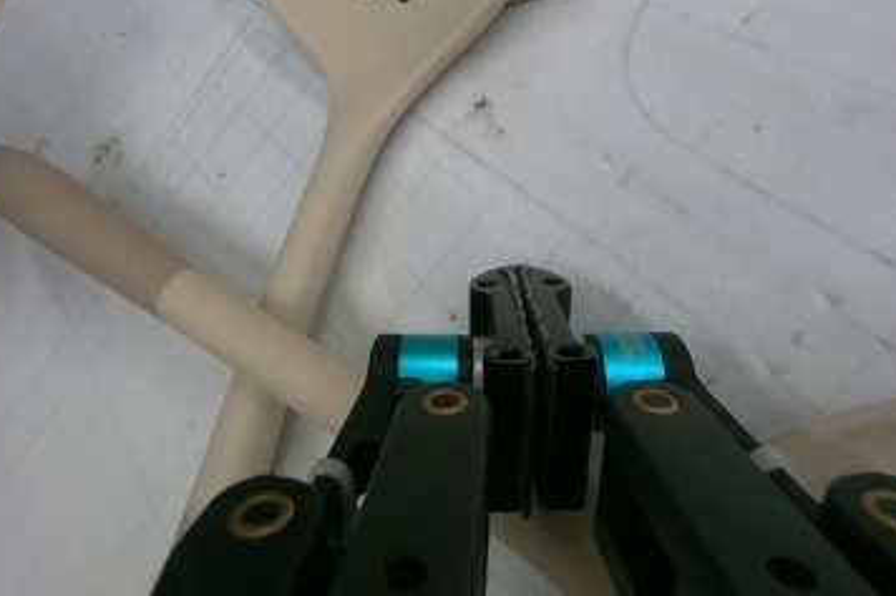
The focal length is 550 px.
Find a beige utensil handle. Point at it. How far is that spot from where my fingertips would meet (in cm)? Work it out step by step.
Where the fingertips would meet: pixel (502, 324), depth: about 11.2 cm
Beige utensil handle: pixel (41, 199), depth: about 14.9 cm
Ahead = object depth - fingertip depth = 14.9 - 11.2 = 3.7 cm
Right of the fingertips: about -12.3 cm
Down from the fingertips: about -3.2 cm
Straight-line distance = sqrt(ahead^2 + right^2 + down^2) = sqrt(3.7^2 + (-12.3)^2 + (-3.2)^2) = 13.2 cm
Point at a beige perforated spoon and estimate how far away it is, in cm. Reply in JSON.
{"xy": [381, 38], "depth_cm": 14.4}
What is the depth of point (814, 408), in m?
0.087
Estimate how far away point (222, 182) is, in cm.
16.9
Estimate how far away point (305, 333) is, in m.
0.127
